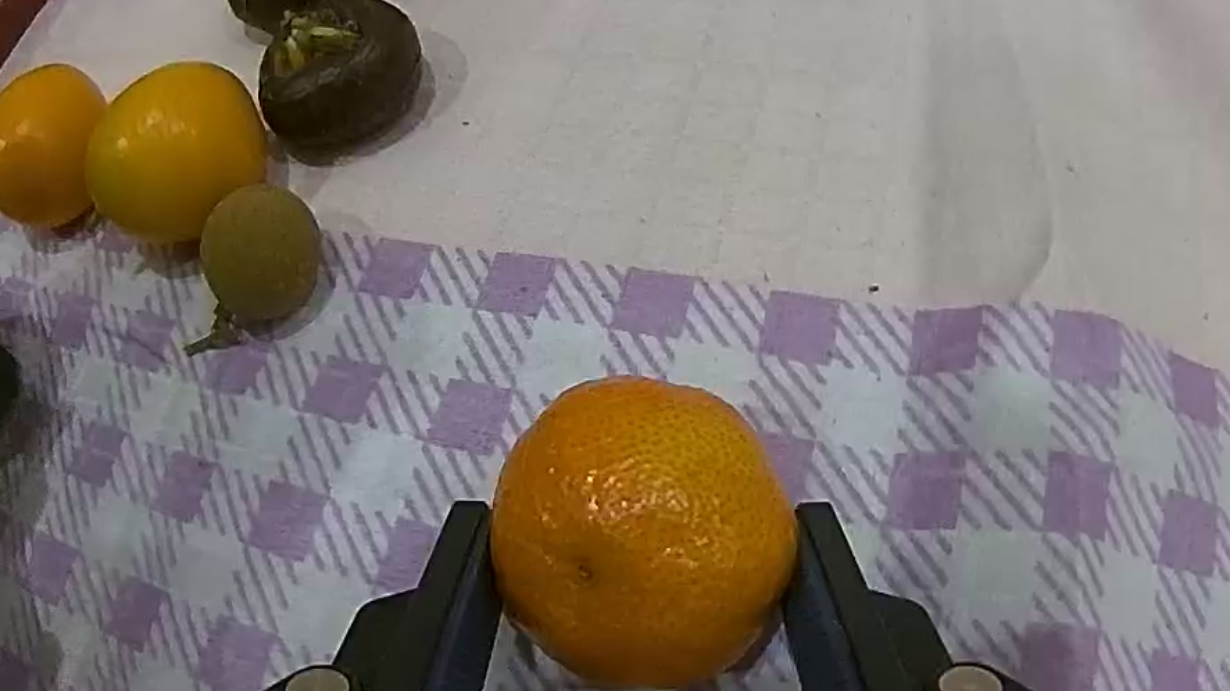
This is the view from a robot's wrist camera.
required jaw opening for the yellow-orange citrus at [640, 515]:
3.8 centimetres
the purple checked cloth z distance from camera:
11.1 centimetres
